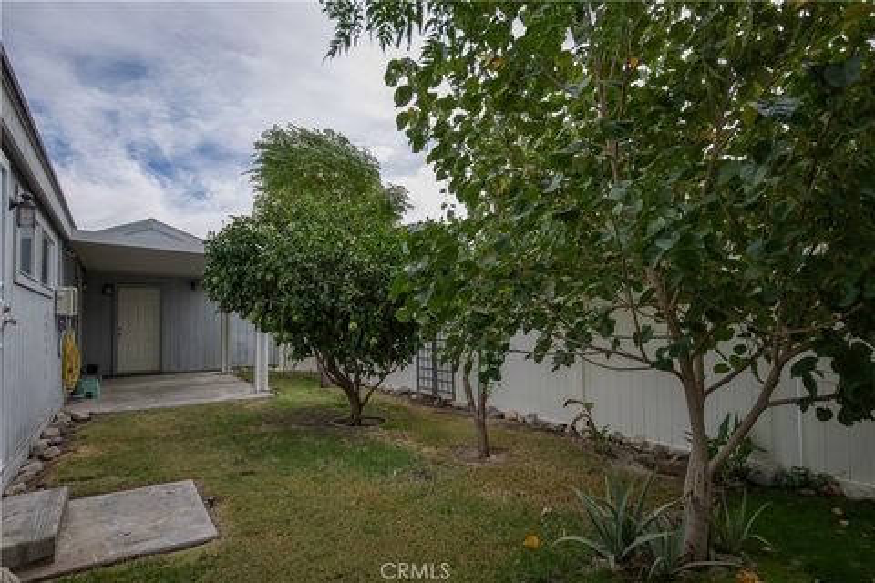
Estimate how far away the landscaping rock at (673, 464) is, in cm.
434.0
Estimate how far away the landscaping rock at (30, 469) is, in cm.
414.5
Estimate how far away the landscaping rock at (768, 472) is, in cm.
381.2
